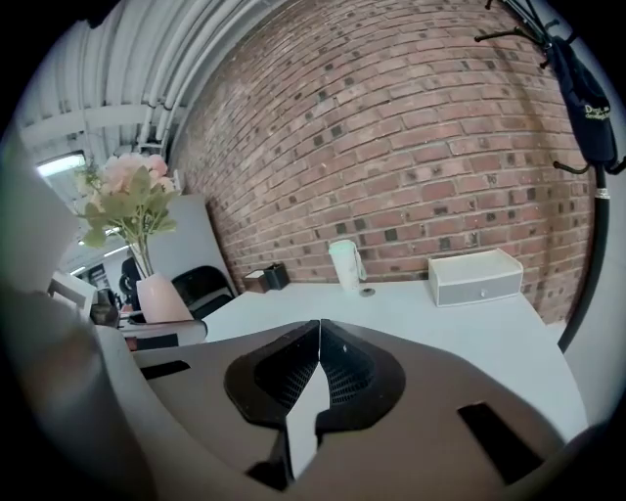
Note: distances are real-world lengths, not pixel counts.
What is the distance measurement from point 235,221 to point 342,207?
739 mm

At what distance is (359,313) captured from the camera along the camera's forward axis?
1.364 feet

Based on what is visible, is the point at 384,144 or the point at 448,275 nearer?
the point at 448,275

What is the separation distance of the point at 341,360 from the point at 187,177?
6.276ft

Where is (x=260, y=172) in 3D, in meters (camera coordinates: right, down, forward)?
(-0.287, -0.392, 0.669)

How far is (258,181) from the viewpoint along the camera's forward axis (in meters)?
0.692

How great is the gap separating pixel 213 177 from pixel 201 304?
2.964 ft

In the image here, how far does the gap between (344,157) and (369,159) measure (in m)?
0.087

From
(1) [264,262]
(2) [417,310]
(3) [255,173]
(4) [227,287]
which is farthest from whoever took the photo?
(4) [227,287]

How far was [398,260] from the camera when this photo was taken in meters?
0.498

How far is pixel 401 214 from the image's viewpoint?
446mm

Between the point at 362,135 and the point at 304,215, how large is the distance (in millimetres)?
381

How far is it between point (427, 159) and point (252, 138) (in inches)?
30.98

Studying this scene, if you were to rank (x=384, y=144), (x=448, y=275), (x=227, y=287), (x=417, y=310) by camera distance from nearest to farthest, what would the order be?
1. (x=448, y=275)
2. (x=417, y=310)
3. (x=384, y=144)
4. (x=227, y=287)

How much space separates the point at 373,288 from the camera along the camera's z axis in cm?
51.7

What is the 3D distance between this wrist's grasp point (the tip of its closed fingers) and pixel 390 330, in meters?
0.317

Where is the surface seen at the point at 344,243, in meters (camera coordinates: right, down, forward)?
(0.092, -0.024, 0.495)

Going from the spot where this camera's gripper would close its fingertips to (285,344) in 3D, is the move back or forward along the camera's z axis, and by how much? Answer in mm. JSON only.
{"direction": "back", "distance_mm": 41}

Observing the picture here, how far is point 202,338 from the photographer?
0.395 ft

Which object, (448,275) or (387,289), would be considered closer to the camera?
(448,275)

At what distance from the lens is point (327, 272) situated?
67.0 cm

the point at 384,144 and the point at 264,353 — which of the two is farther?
the point at 384,144

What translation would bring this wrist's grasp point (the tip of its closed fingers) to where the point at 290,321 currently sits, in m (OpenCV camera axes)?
(-0.088, 0.194, 0.372)

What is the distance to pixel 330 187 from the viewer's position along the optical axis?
53.4cm

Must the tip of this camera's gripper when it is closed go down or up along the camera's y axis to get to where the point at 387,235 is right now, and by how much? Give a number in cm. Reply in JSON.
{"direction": "up", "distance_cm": 10.6}

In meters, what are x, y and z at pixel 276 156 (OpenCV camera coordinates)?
(-0.188, -0.431, 0.596)

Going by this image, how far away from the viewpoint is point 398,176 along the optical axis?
411mm
